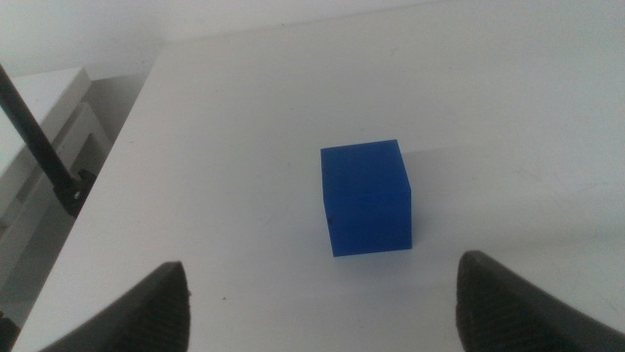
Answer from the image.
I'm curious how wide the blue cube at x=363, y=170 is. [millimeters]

45

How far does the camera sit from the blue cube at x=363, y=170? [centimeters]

24.7

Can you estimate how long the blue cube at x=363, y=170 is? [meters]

0.064

